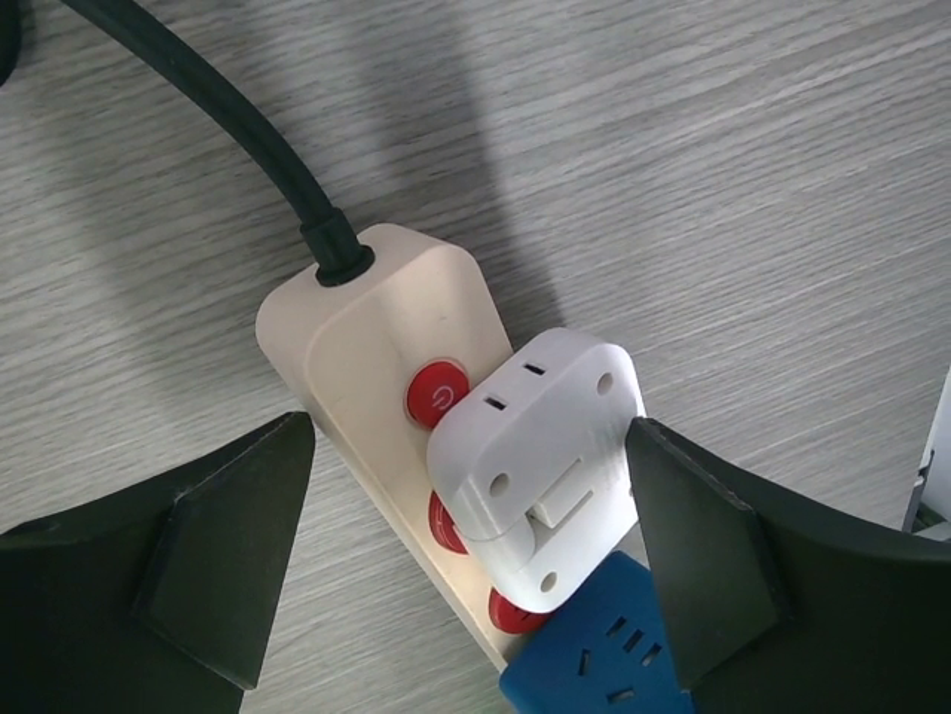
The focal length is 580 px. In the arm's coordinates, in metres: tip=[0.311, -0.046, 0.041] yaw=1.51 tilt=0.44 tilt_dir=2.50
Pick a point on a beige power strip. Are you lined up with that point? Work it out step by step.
Beige power strip: pixel (348, 345)
Spot straight below the gripper: (466, 426)
Gap right in the image: about -0.027 m
Gap up in the image: about 0.033 m
Image right, in the arm's axes = (cos(yaw), sin(yaw)) = (cos(1.51), sin(1.51)) = (0.061, 0.998)
Image up, in the arm's axes = (-sin(yaw), cos(yaw)) = (-0.998, 0.061)
Move = gap right * image right + gap up * image up = -0.027 * (0.061, 0.998) + 0.033 * (-0.998, 0.061) = (-0.035, -0.025) m
New position = tip + move = (0.311, -0.046) + (-0.035, -0.025) = (0.276, -0.071) m
Length of the move = sqrt((-0.035)^2 + (-0.025)^2) = 0.043 m
Lined up (within 0.02 m)? 0.043 >= 0.02, so no
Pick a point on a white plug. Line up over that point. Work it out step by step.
White plug: pixel (526, 460)
Spot straight below the gripper: (466, 426)
Gap right in the image: about 0.008 m
Gap up in the image: about 0.005 m (measured in the arm's xy plane; from this camera angle, the point appears below the landing spot)
Image right, in the arm's axes = (cos(yaw), sin(yaw)) = (cos(1.51), sin(1.51)) = (0.061, 0.998)
Image up, in the arm's axes = (-sin(yaw), cos(yaw)) = (-0.998, 0.061)
Move = gap right * image right + gap up * image up = 0.008 * (0.061, 0.998) + 0.005 * (-0.998, 0.061) = (-0.005, 0.008) m
New position = tip + move = (0.311, -0.046) + (-0.005, 0.008) = (0.306, -0.038) m
Length of the move = sqrt((-0.005)^2 + 0.008^2) = 0.009 m
Lined up before the move (within 0.02 m)? 0.009 < 0.02, so yes
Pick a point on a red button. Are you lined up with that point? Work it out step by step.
Red button: pixel (440, 383)
Spot straight below the gripper: (466, 426)
Gap right in the image: about -0.008 m
Gap up in the image: about 0.020 m
Image right, in the arm's axes = (cos(yaw), sin(yaw)) = (cos(1.51), sin(1.51)) = (0.061, 0.998)
Image up, in the arm's axes = (-sin(yaw), cos(yaw)) = (-0.998, 0.061)
Move = gap right * image right + gap up * image up = -0.008 * (0.061, 0.998) + 0.020 * (-0.998, 0.061) = (-0.020, -0.007) m
New position = tip + move = (0.311, -0.046) + (-0.020, -0.007) = (0.291, -0.053) m
Length of the move = sqrt((-0.020)^2 + (-0.007)^2) = 0.021 m
Lined up (within 0.02 m)? 0.021 >= 0.02, so no
